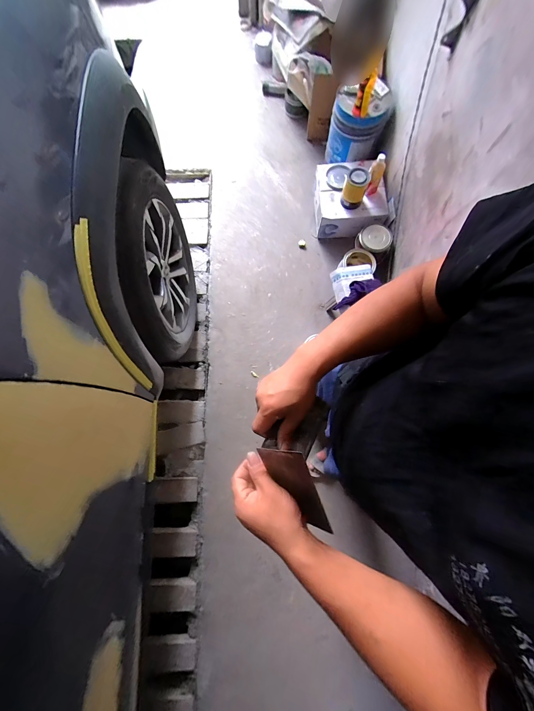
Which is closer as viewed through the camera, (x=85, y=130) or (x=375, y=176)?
(x=85, y=130)

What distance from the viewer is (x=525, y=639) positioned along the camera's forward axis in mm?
167

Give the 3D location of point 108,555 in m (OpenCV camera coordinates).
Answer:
(-0.615, 0.776, 1.035)

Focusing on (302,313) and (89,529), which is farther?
(302,313)

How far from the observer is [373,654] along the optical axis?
0.265 metres

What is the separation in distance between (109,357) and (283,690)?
153.7cm

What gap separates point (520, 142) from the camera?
743 mm

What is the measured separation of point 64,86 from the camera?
98.5 centimetres

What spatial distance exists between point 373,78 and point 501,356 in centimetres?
175.6

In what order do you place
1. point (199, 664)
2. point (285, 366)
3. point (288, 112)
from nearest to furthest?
point (285, 366), point (199, 664), point (288, 112)

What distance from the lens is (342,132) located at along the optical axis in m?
1.443

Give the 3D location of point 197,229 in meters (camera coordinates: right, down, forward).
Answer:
(-0.415, -0.754, 1.592)

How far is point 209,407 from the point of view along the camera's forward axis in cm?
133.6

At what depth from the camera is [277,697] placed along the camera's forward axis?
3.623 feet

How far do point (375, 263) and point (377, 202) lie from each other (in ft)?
1.049

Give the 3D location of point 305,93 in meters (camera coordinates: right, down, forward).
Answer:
(0.225, -1.553, 1.580)

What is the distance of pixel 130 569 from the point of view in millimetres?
1043

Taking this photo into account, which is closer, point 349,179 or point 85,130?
point 85,130

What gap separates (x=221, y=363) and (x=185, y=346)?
26.3cm

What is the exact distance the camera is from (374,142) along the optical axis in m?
1.407

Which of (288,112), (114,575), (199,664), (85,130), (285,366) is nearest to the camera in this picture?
(285,366)

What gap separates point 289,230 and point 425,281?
1434mm

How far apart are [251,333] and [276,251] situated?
0.538 meters
